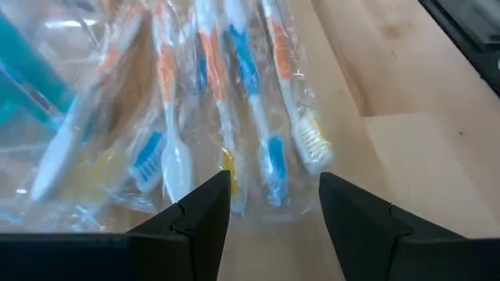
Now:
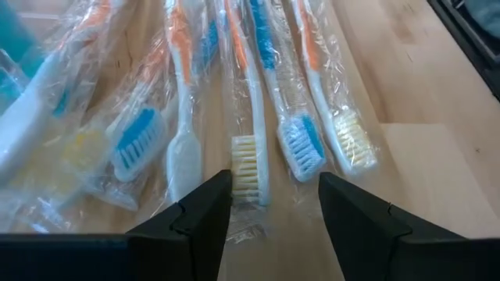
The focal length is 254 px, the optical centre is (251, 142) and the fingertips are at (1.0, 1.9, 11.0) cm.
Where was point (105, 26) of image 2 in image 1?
[114, 68]
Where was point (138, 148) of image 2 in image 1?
[152, 163]
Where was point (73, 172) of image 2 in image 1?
[102, 187]
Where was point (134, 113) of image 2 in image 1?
[147, 135]
